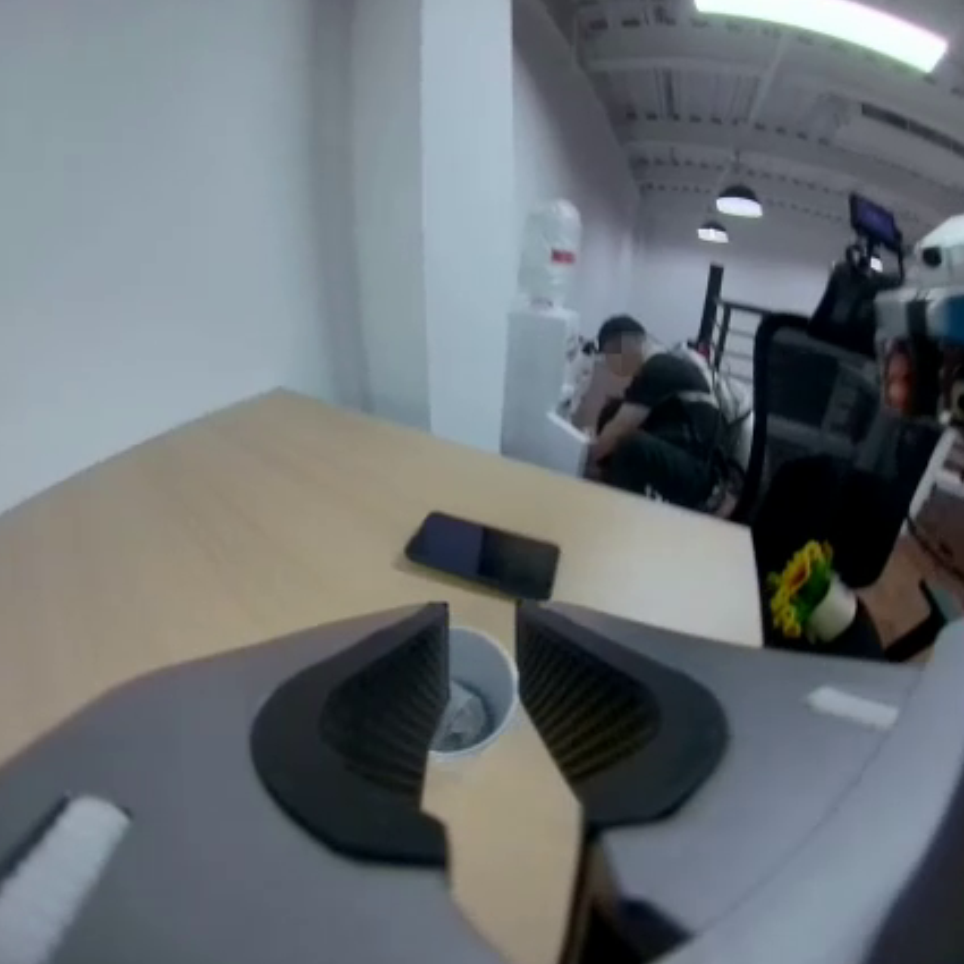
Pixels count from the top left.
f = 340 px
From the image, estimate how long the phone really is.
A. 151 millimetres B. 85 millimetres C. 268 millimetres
A
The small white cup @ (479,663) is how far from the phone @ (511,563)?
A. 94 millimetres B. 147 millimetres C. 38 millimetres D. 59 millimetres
B
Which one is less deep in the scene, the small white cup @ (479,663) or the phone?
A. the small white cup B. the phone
A
